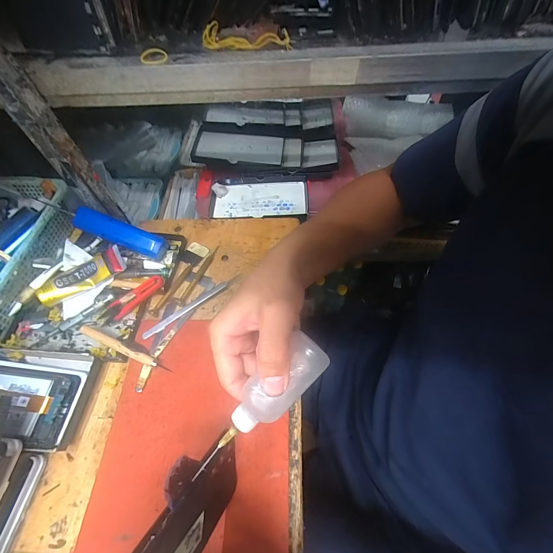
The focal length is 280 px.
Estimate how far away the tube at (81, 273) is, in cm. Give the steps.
Edge pixels: (38, 300), (121, 256)
Physical size across the line of sight: about 13.7 cm
Apparent size = sqrt((121 - 38)^2 + (300 - 256)^2) = 94 px
Distance from the camera = focal length * physical size / apparent size = 280 * 13.7 / 94 = 40.8 cm
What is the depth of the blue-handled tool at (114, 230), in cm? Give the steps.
Edge pixels: (73, 214), (166, 252)
Physical size across the line of sight: about 15.3 cm
Apparent size = sqrt((166 - 73)^2 + (252 - 214)^2) = 100 px
Distance from the camera = focal length * physical size / apparent size = 280 * 15.3 / 100 = 42.8 cm
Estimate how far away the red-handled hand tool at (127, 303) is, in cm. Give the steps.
Edge pixels: (102, 324), (163, 278)
Physical size across the line of sight: about 10.9 cm
Apparent size = sqrt((163 - 102)^2 + (324 - 278)^2) = 76 px
Distance from the camera = focal length * physical size / apparent size = 280 * 10.9 / 76 = 40.2 cm
